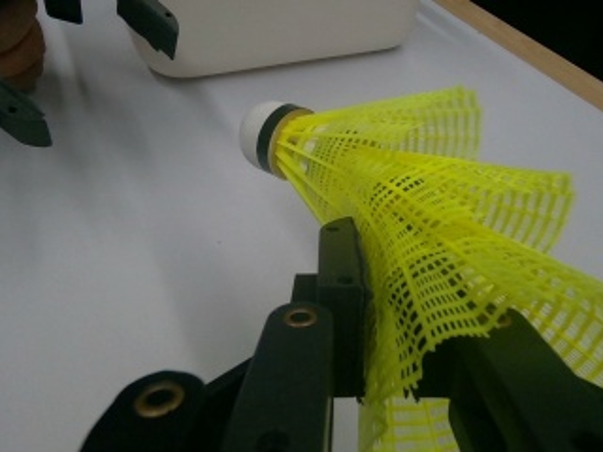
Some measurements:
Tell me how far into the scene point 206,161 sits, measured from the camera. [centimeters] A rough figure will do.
~27 cm
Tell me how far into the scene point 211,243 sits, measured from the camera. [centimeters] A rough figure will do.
~23 cm
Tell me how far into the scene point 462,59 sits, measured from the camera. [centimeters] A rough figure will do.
~38 cm
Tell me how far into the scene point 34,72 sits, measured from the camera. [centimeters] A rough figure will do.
~27 cm
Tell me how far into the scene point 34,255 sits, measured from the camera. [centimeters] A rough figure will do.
~22 cm
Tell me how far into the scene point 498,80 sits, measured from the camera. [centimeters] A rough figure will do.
~36 cm
